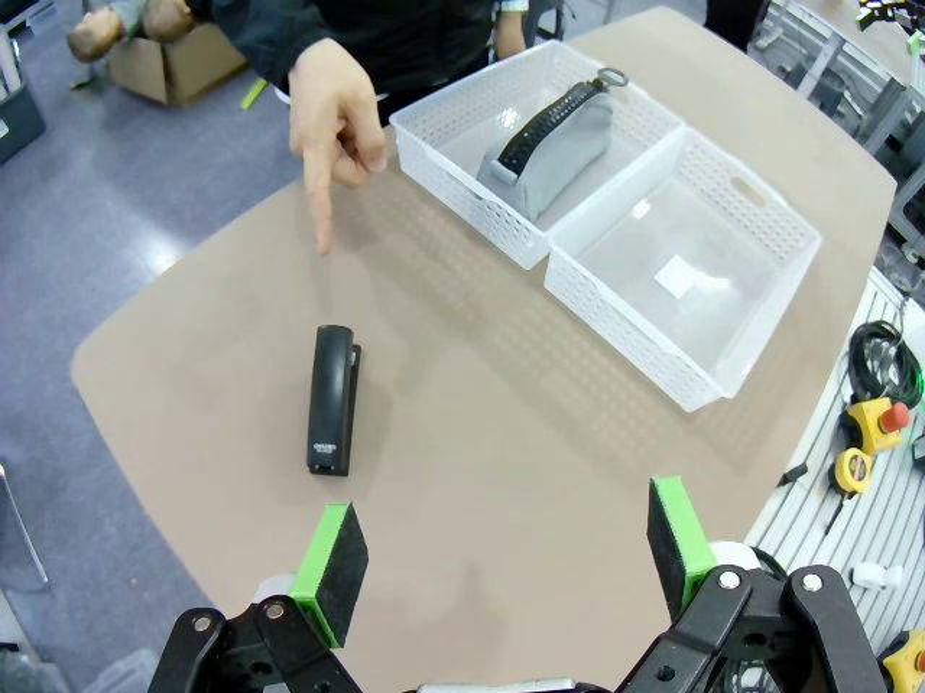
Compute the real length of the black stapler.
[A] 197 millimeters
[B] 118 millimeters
B
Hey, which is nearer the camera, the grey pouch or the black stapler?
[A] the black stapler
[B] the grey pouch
A
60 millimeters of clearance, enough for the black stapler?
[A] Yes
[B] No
A
